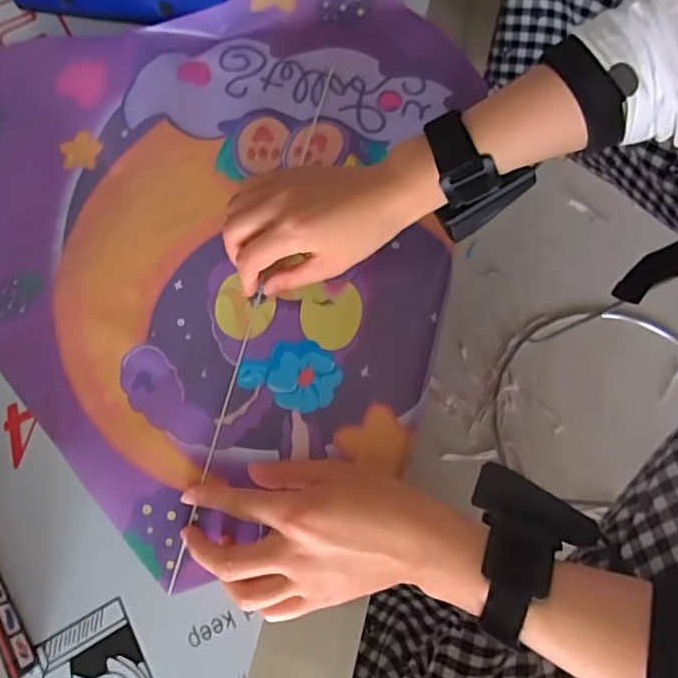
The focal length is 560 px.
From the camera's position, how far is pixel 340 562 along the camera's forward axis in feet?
1.154

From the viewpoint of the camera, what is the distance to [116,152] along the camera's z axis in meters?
0.452

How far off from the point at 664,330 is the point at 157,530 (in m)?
0.824

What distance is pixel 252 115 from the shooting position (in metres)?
0.466

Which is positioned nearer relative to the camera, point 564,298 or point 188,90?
point 188,90

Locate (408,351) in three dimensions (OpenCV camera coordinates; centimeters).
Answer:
(5.0, 0.8, 42.5)

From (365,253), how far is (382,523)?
0.175 m

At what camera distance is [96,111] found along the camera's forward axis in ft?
1.493

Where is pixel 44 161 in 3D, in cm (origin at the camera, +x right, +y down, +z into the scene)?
(-25.4, -15.3, 45.0)

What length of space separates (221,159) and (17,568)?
1.111 feet

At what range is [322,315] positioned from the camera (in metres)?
0.460

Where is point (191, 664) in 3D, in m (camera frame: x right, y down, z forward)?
(-0.097, 0.209, 0.367)

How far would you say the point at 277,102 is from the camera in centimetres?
47.0

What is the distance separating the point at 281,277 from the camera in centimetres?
40.3

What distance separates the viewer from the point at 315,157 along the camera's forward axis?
45.5cm

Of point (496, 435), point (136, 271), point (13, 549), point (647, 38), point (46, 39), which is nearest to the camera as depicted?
point (647, 38)

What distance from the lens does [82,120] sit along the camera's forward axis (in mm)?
455

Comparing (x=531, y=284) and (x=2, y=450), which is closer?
(x=2, y=450)

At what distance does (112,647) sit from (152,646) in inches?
1.06

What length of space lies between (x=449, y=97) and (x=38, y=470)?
0.442 metres

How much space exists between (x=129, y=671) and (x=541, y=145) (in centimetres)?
42.8

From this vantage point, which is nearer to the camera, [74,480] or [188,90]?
[74,480]

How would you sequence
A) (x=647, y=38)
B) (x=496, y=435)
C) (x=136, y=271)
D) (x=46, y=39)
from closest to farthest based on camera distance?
(x=647, y=38), (x=136, y=271), (x=46, y=39), (x=496, y=435)
